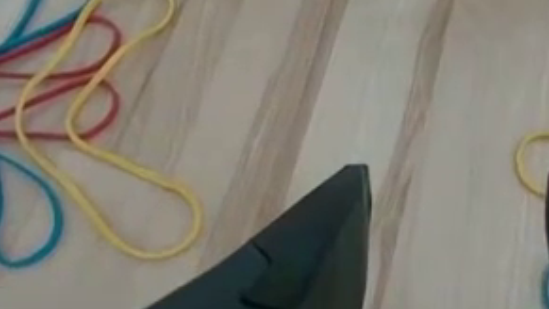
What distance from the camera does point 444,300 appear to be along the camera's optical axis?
23.1cm

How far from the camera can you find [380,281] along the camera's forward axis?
237 millimetres

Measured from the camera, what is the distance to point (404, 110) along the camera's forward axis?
257mm

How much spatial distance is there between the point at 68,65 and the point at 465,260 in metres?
0.187

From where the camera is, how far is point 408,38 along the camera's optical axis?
26.7 cm

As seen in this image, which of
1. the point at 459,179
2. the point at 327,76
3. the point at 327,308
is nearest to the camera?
the point at 327,308

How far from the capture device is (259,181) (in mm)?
256

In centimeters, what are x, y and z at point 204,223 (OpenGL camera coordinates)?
(-2.6, -2.6, -25.4)

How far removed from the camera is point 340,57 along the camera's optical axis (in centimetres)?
26.8

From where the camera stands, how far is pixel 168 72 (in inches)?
10.90

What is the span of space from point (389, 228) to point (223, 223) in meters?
0.065

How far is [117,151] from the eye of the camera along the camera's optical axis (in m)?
0.269

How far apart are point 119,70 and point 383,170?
122mm

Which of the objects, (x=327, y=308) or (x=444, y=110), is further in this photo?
(x=444, y=110)

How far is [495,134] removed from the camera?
247mm

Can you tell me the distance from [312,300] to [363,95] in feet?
0.665

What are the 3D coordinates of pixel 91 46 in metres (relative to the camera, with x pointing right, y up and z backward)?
(-0.078, 0.048, -0.286)

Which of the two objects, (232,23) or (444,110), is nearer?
(444,110)

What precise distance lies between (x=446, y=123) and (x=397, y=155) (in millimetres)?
26

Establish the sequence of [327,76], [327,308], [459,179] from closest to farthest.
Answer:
[327,308]
[459,179]
[327,76]

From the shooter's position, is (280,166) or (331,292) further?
(280,166)

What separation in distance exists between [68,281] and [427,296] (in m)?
0.134

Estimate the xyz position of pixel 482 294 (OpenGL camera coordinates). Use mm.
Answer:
(79, -54, -230)
